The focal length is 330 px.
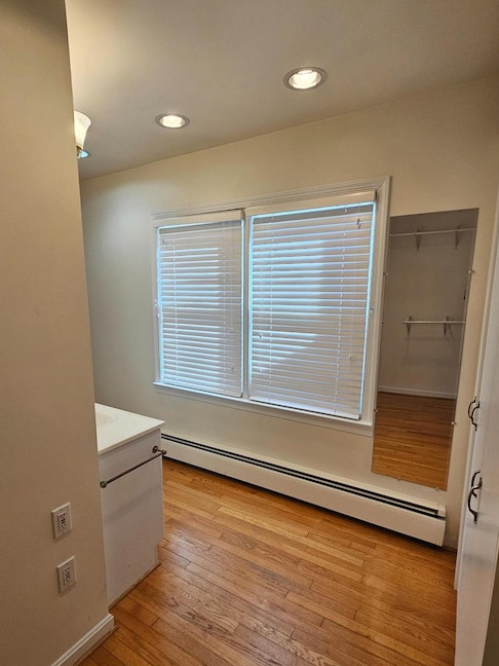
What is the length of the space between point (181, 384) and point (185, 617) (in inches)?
67.5

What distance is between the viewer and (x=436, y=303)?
195cm

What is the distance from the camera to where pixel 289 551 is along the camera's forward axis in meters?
1.89

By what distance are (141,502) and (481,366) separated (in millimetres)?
1781

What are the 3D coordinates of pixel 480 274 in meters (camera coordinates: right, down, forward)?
(1.20, -0.29, 1.76)

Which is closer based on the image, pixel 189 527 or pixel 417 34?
pixel 417 34

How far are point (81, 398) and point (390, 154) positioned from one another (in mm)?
2034

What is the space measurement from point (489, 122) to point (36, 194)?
2.05m

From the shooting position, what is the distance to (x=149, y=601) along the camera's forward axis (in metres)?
1.55

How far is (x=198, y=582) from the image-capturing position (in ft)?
5.45

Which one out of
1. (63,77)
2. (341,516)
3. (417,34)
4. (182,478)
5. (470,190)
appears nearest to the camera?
(63,77)

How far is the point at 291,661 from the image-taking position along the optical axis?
1275 millimetres

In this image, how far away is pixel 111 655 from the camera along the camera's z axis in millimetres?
1296

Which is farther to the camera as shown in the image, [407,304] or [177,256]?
[177,256]

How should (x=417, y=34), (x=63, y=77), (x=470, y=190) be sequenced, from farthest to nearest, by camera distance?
1. (x=470, y=190)
2. (x=417, y=34)
3. (x=63, y=77)

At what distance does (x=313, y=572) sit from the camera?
173 centimetres

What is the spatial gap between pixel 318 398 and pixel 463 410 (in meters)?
0.84

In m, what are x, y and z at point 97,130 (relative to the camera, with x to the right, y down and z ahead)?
(-0.99, -1.29, 2.24)

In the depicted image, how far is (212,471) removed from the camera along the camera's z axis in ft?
8.92

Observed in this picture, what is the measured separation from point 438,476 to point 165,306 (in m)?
2.38

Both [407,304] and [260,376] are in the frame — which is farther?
[260,376]

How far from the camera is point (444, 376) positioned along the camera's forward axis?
6.39 feet

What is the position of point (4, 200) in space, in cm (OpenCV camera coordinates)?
(-76, -40, 105)
